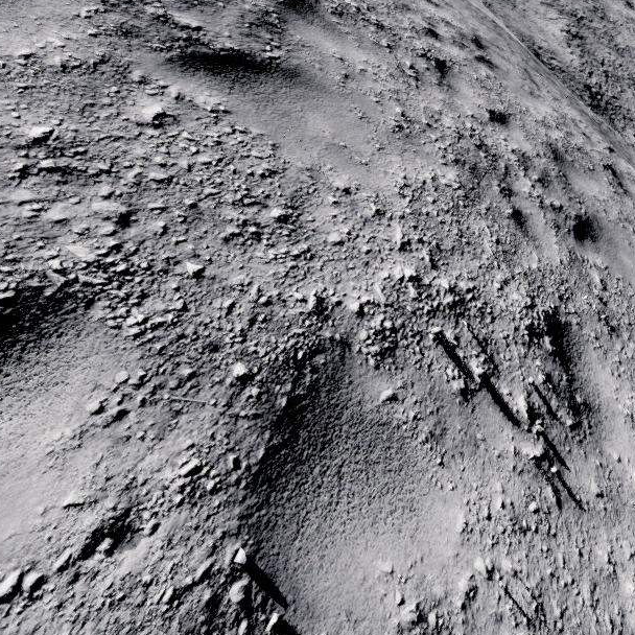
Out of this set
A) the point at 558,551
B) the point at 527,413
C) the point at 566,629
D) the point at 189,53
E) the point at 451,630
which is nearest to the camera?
the point at 451,630

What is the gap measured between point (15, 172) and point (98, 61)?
3.13 feet

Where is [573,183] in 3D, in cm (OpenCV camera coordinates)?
(358, -187, 466)

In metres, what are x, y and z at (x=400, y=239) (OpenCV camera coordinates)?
(0.56, -0.52, 2.27)

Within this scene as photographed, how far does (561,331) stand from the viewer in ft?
8.46

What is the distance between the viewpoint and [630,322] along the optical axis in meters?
3.22

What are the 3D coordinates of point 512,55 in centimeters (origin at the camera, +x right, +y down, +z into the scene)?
(497, -666, 861)

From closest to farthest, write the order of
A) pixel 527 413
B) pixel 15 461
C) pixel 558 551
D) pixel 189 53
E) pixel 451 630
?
1. pixel 15 461
2. pixel 451 630
3. pixel 558 551
4. pixel 527 413
5. pixel 189 53

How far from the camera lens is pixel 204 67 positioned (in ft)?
7.37

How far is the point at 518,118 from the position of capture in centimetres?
505

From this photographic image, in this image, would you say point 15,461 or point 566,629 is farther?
point 566,629

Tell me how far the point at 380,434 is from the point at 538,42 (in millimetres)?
67265

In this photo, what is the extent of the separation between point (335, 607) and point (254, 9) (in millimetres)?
4125

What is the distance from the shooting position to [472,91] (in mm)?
4679

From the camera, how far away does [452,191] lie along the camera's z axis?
9.67ft

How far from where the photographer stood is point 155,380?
1207mm

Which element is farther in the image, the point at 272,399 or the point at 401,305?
the point at 401,305

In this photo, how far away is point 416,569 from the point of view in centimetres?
126

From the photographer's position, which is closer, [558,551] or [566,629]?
[566,629]

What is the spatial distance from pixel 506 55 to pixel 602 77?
233 feet

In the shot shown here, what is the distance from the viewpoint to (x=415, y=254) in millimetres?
2256

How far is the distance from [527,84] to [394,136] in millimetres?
6729

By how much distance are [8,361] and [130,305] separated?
1.29ft
